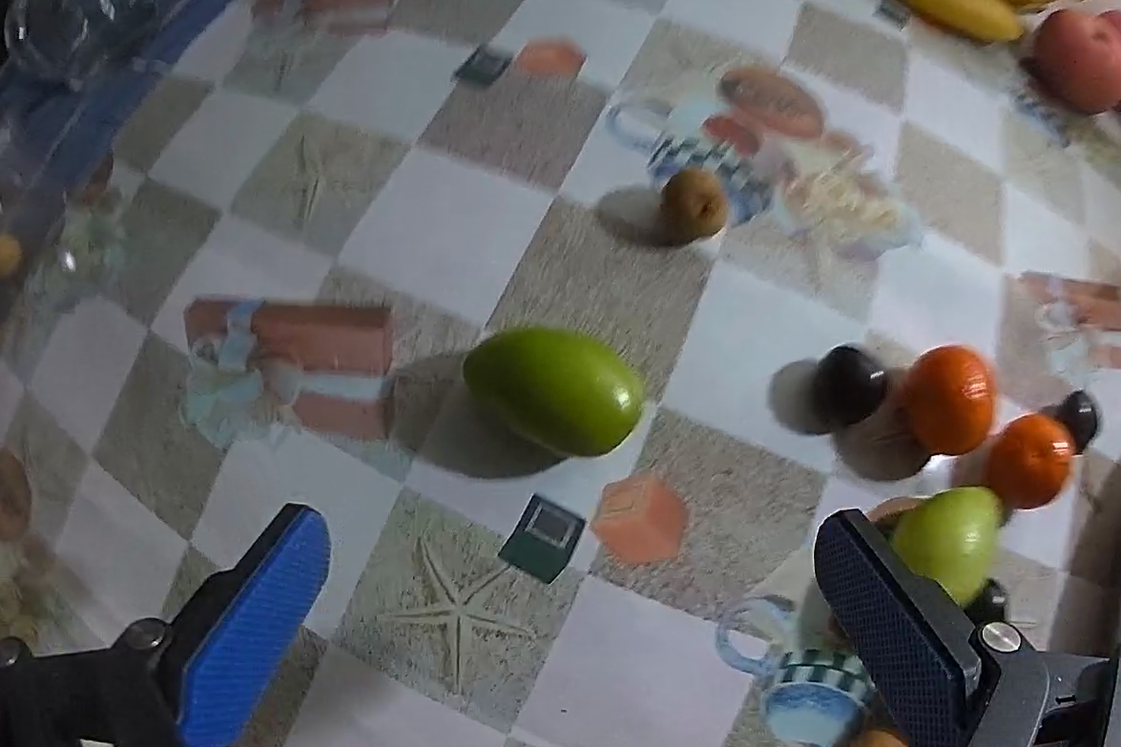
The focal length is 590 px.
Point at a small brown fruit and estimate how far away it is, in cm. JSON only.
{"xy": [692, 197], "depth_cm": 19.8}
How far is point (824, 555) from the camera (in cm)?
10.3
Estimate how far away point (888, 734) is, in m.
0.141
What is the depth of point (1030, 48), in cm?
27.8
